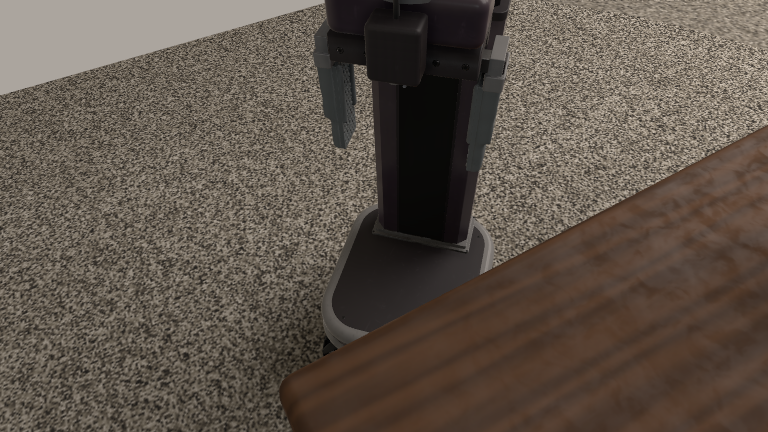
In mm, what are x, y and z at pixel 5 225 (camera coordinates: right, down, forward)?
(-1343, 34, 1714)

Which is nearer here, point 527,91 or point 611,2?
point 527,91

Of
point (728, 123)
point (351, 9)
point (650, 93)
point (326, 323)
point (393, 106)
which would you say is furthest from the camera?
point (650, 93)

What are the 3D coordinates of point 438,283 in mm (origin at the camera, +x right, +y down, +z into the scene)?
(139, 172, 1228)

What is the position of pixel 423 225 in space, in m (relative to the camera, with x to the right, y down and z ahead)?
(0.103, 0.025, 1.261)

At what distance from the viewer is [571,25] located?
2.478 metres

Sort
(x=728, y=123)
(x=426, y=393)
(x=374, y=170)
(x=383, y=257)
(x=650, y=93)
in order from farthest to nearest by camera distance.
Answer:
(x=650, y=93) > (x=728, y=123) > (x=374, y=170) > (x=383, y=257) > (x=426, y=393)

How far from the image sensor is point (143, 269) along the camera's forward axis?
5.175 ft

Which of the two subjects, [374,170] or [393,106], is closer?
[393,106]

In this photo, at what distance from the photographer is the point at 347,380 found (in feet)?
1.675

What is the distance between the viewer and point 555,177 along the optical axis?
1.794 m

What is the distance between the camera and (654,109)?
2031 millimetres

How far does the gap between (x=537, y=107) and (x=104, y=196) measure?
175.7 centimetres

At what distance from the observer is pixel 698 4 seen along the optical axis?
2581mm

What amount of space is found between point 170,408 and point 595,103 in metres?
1.942

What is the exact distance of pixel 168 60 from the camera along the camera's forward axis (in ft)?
7.768

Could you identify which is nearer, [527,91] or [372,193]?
[372,193]

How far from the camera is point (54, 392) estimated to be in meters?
1.324

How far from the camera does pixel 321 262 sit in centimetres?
157.7

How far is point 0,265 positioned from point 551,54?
2.386m

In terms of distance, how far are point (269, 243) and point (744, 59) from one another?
7.558 ft

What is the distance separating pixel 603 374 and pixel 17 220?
1.972 m

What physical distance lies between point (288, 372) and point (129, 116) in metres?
1.420
